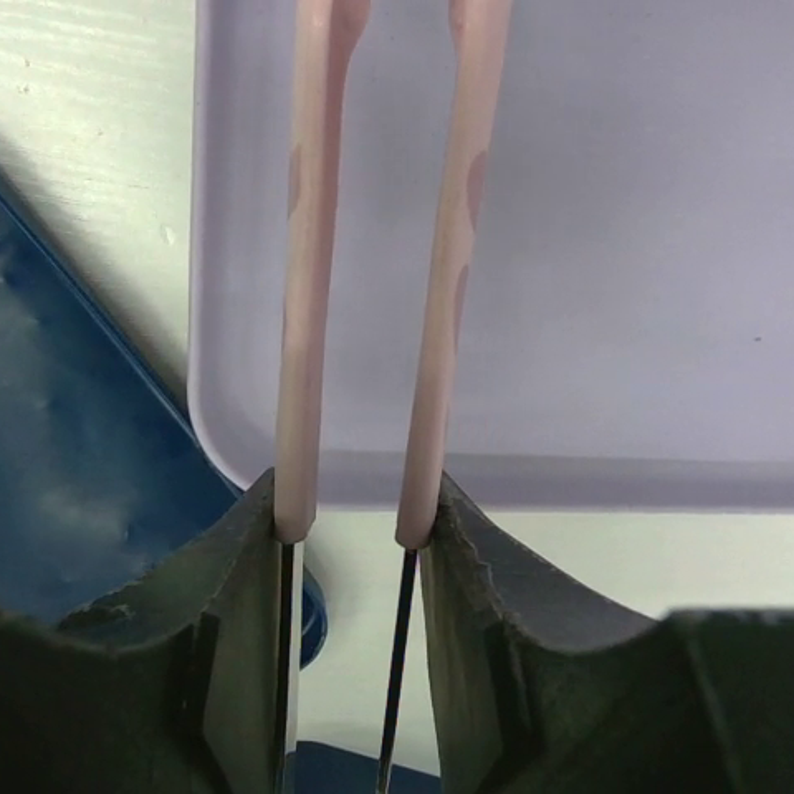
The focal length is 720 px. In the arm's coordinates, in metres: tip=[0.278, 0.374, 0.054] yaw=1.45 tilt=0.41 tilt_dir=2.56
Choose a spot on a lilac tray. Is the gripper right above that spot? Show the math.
Lilac tray: at (690, 248)
Spot straight below the gripper: (325, 386)
Error right in the image ~ 0.094 m
Error up in the image ~ 0.033 m
Image right, in the arm's axes = (cos(yaw), sin(yaw)) = (cos(1.45), sin(1.45)) = (0.121, 0.993)
Image up, in the arm's axes = (-sin(yaw), cos(yaw)) = (-0.993, 0.121)
Move = error right * image right + error up * image up = 0.094 * (0.121, 0.993) + 0.033 * (-0.993, 0.121) = (-0.021, 0.097) m
Goal = tip + move = (0.278, 0.374) + (-0.021, 0.097) = (0.257, 0.471) m
Length of the move = sqrt((-0.021)**2 + 0.097**2) = 0.099 m
Lined up (within 0.02 m)? 0.099 >= 0.02, so no
